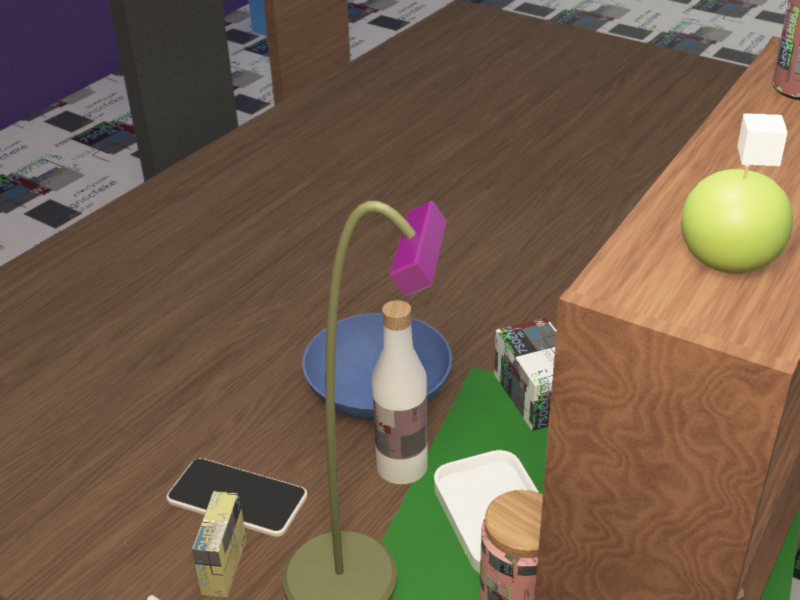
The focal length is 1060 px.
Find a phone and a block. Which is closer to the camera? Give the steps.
Phone: pixel (255, 491), depth ≈ 120.4 cm
Block: pixel (762, 139), depth ≈ 83.6 cm
Depths: 83.6 < 120.4
Closer: block
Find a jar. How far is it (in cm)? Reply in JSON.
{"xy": [510, 546], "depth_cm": 95.4}
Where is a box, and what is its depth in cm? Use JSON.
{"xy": [219, 544], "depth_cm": 106.0}
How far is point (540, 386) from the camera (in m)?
1.239
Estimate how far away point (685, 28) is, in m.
3.838
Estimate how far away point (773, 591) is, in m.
1.085
